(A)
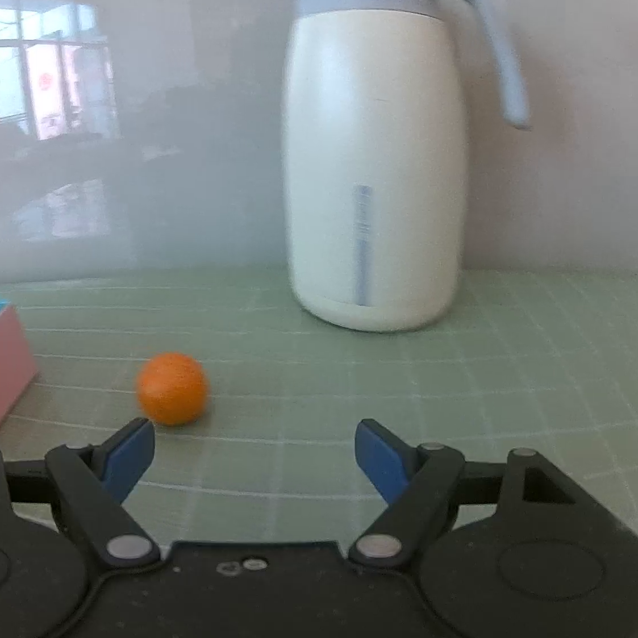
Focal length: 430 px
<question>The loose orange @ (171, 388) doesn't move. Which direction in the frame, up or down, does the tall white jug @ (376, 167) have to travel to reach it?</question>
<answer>down</answer>
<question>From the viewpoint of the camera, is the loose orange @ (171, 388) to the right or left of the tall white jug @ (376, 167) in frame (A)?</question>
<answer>left</answer>
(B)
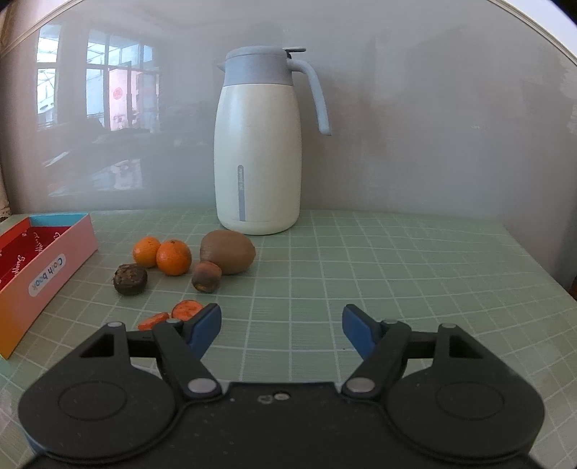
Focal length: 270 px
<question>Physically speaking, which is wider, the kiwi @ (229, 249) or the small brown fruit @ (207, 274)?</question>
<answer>the kiwi</answer>
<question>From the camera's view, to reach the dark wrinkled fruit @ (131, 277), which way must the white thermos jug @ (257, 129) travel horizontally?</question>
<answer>left</answer>
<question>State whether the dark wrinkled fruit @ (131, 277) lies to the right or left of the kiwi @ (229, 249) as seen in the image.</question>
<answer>left</answer>
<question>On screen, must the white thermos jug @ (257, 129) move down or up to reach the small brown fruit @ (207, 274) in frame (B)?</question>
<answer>down</answer>
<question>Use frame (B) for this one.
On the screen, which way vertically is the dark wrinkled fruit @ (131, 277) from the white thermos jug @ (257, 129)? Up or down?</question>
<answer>down</answer>
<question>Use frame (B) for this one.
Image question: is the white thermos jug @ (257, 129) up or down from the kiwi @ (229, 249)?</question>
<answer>up</answer>
